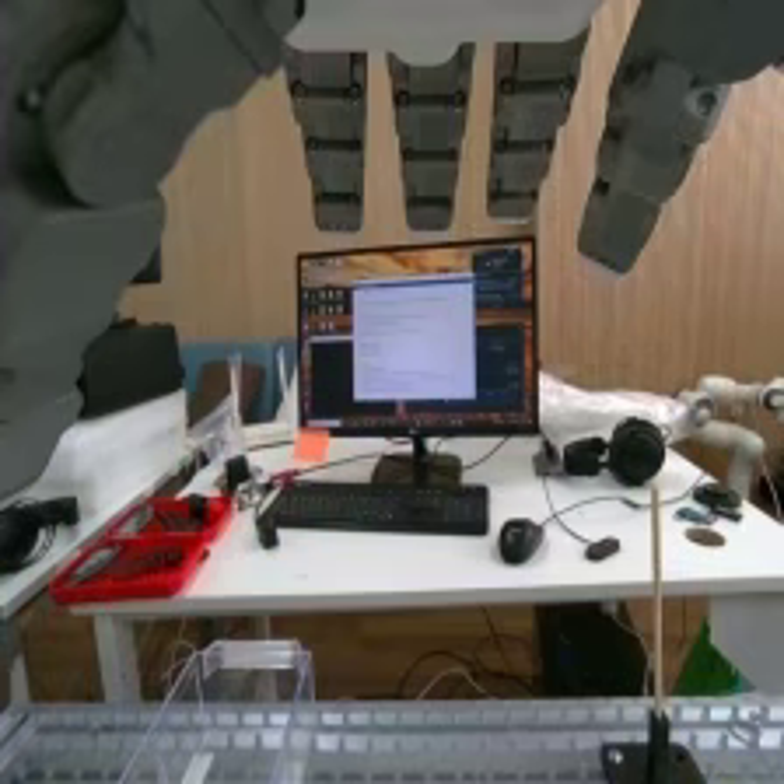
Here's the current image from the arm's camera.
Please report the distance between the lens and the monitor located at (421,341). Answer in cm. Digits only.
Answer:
105.4
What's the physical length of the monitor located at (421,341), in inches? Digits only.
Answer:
20.5
